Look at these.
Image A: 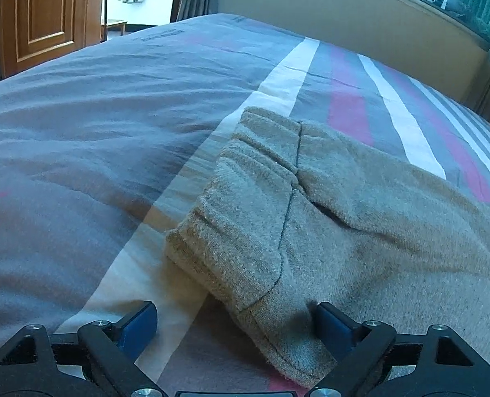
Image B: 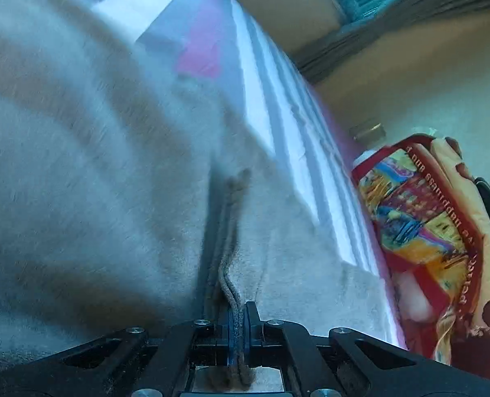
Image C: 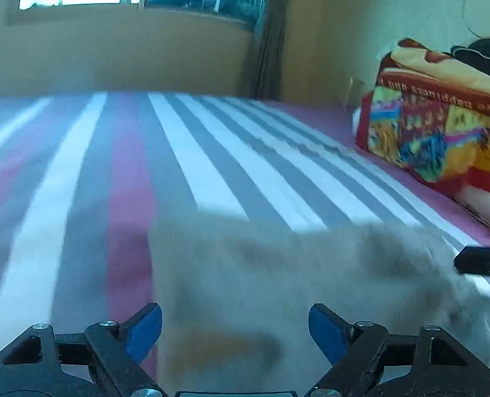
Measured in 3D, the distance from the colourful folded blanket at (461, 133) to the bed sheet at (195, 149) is 62.4 cm.
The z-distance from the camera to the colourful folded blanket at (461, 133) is 59.9 cm.
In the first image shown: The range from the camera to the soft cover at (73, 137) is 21.3 cm.
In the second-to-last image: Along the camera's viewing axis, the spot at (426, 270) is 66.5 cm out.
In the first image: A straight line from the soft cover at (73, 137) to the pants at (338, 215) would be 20.4 cm long.
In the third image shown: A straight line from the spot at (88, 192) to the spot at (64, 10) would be 169.2 cm long.
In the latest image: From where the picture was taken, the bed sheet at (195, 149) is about 50.2 cm away.
